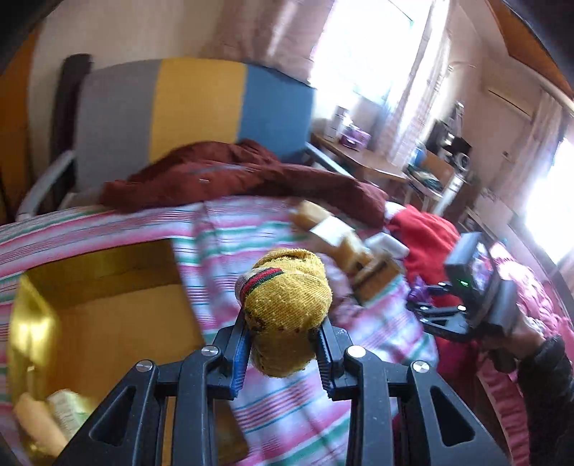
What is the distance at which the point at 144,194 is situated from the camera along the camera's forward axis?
333 millimetres

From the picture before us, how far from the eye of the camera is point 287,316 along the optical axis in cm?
9.5

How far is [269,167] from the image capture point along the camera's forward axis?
0.497 meters

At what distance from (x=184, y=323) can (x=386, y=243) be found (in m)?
0.344

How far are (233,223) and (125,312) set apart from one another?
25.6 centimetres

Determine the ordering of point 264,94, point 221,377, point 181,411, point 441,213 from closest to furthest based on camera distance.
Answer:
point 181,411, point 221,377, point 264,94, point 441,213

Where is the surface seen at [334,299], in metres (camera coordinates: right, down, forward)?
(0.077, 0.072, 0.312)

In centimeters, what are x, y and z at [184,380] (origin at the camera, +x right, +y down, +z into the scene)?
(-3.3, 4.5, 6.0)

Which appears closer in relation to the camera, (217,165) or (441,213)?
(217,165)

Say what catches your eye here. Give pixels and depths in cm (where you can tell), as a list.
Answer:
- rolled yellow sock [287,304]: 9.7 cm
- dark red garment [233,176]: 45.3 cm
- cluttered desk [377,161]
- striped bedsheet [287,411]: 19.8 cm
- gold box [107,323]: 20.8 cm

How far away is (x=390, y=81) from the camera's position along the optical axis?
46.34 inches

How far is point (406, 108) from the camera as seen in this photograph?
3.938 ft

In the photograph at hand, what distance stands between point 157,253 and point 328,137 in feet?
4.123

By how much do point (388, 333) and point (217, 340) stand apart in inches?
12.84

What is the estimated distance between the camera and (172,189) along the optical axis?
36.4 cm

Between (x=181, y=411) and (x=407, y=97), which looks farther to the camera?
(x=407, y=97)

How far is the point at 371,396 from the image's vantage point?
2.12 inches

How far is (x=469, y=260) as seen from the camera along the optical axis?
16.7 centimetres
